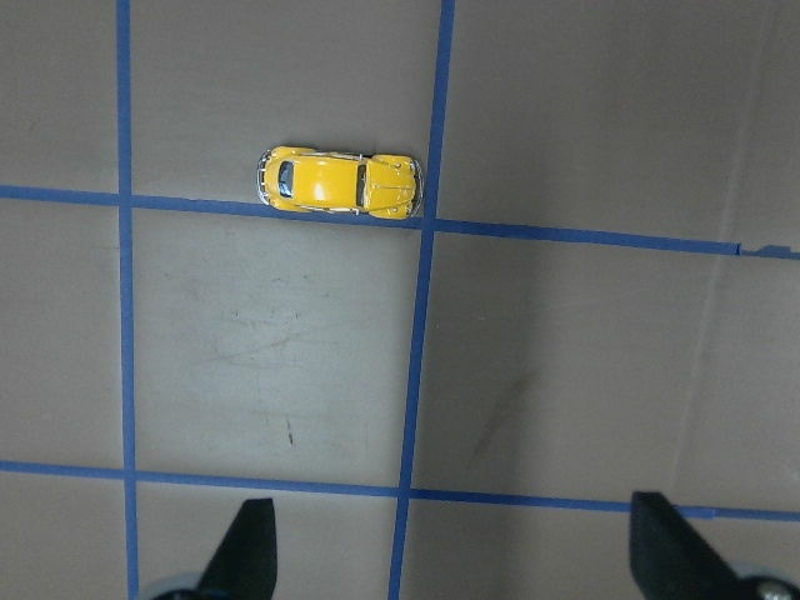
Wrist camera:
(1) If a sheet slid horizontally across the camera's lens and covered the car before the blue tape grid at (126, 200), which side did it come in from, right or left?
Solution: right
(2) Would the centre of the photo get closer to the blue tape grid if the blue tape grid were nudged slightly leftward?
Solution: no
